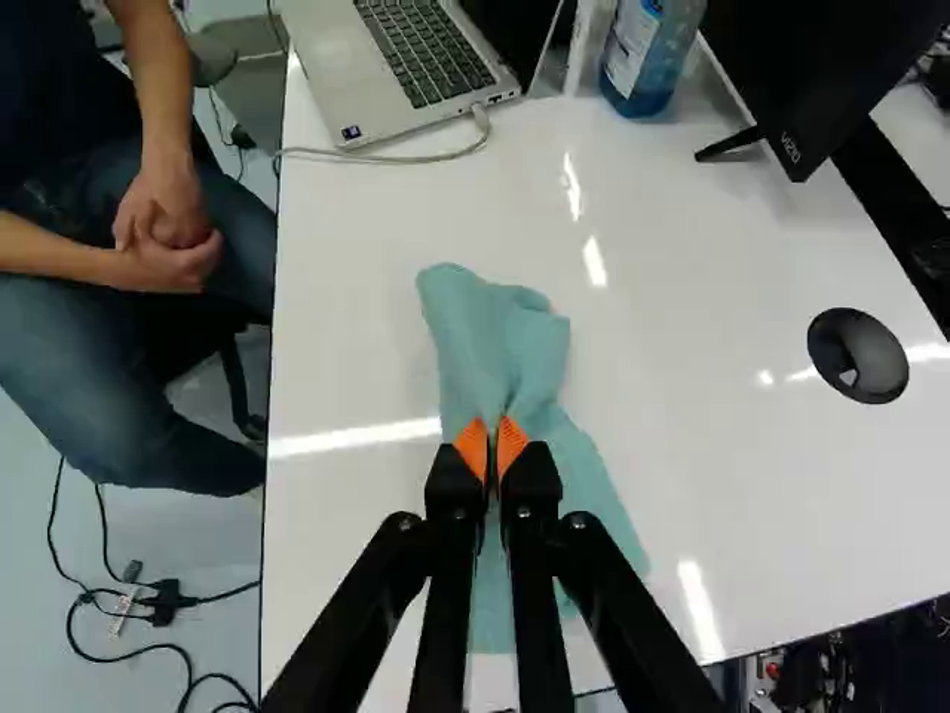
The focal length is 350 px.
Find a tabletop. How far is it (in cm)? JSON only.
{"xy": [711, 447], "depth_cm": 27.2}
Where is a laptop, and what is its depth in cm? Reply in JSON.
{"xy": [410, 69], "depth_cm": 41.3}
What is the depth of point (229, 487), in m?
0.813
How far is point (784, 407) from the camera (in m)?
0.283
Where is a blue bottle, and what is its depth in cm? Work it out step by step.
Pixel: (647, 55)
Edges: (606, 41), (684, 64)
Apparent span = sqrt((684 - 606)**2 + (64 - 41)**2) = 81 px
Actual span ~ 8.7 cm
Distance = focal length * actual span / apparent span = 350 * 8.7 / 81 = 37.6 cm
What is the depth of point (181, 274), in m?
0.442
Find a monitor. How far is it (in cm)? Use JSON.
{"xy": [833, 69], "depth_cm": 26.4}
